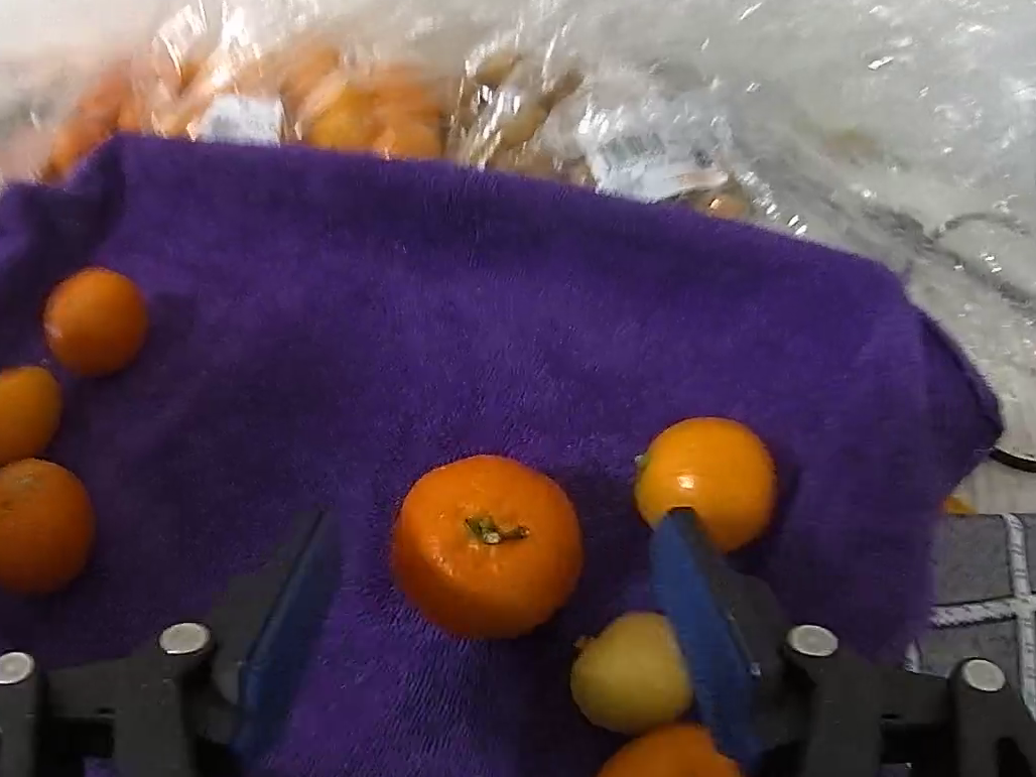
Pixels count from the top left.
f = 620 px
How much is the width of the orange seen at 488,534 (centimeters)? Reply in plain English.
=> To grasp the orange seen at 488,534, the gripper must open about 4.0 cm.
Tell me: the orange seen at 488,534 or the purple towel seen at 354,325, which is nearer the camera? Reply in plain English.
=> Comparing the orange seen at 488,534 with the purple towel seen at 354,325, the nearer to the camera is the orange.
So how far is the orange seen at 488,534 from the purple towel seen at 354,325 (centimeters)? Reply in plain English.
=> distance from the orange seen at 488,534 to the purple towel seen at 354,325 is roughly 10.4 cm
